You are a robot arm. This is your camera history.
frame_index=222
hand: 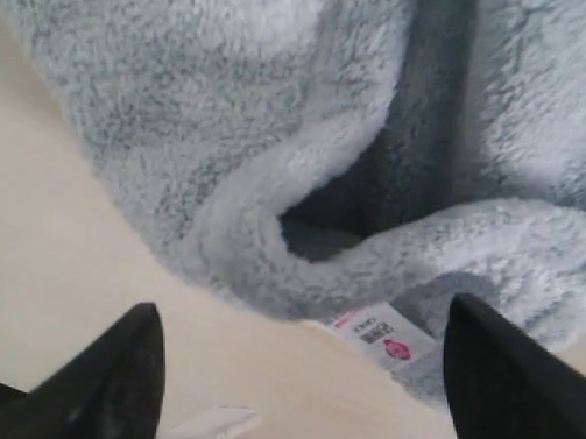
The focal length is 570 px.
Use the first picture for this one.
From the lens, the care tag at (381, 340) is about 7.3 in away.
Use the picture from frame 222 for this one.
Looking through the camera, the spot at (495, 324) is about 4.1 in away.
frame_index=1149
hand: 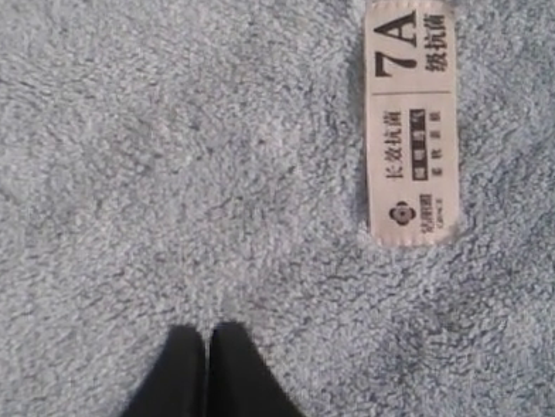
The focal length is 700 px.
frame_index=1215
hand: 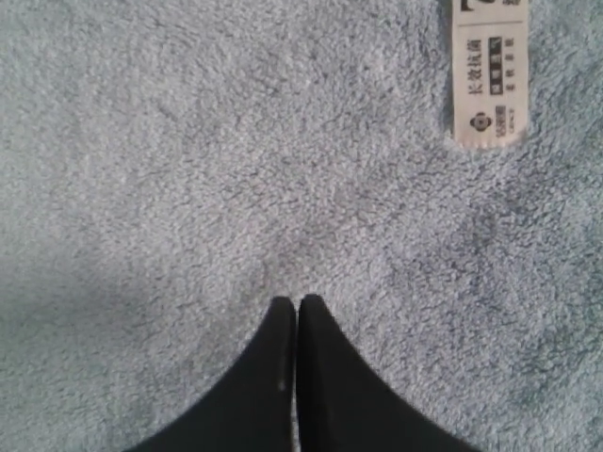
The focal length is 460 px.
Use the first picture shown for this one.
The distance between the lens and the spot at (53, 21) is 5.9 in.
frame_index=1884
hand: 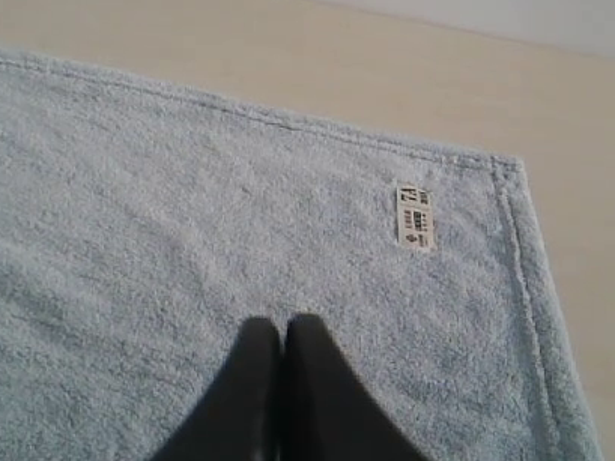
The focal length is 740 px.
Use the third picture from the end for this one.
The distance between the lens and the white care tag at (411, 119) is 6.6 in.
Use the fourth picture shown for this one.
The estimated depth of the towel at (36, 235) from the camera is 14.2 in.
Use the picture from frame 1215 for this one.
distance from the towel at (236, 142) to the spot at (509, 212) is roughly 3.3 in
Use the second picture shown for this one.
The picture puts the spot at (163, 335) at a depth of 6.6 in.
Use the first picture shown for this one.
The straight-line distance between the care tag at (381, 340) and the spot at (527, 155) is 3.1 in.
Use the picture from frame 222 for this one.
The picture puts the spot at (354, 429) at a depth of 9.8 in.
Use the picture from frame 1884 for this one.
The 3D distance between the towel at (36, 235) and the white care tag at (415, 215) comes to 8.2 in.
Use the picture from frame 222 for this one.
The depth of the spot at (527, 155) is 5.3 in.
